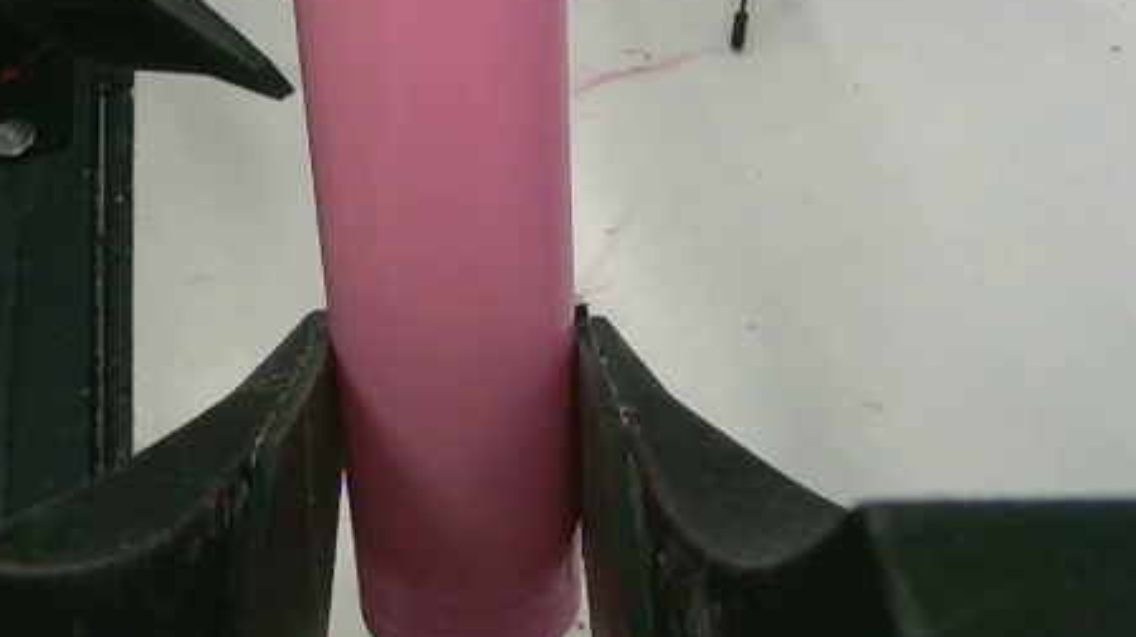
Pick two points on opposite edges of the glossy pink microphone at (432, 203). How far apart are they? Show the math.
Actual size ≈ 3.0 cm
Edges: (320, 206), (568, 200)
Size in pixels = √((568 − 320)² + (206 − 200)²) = 248 px
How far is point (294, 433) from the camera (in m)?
0.102
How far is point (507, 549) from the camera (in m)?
0.126
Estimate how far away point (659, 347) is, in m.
0.499
